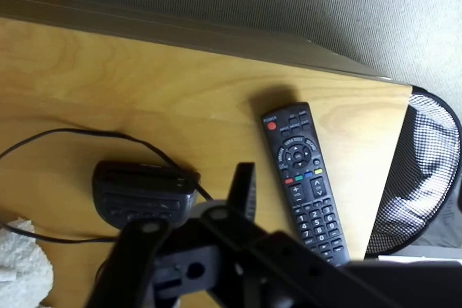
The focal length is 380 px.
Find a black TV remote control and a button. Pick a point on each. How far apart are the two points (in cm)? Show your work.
Black TV remote control: pixel (288, 122), depth ≈ 37.5 cm
Button: pixel (294, 188), depth ≈ 39.7 cm
Difference across the image ≈ 6.8 cm
Depth difference = 39.7 - 37.5 = 2.2 cm
Distance = sqrt(difference across the image^2 + depth difference^2) = sqrt(6.8^2 + 2.2^2) = 7.1 cm
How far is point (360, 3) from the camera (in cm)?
109.3
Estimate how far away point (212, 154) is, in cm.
39.6
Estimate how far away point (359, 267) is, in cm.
9.5
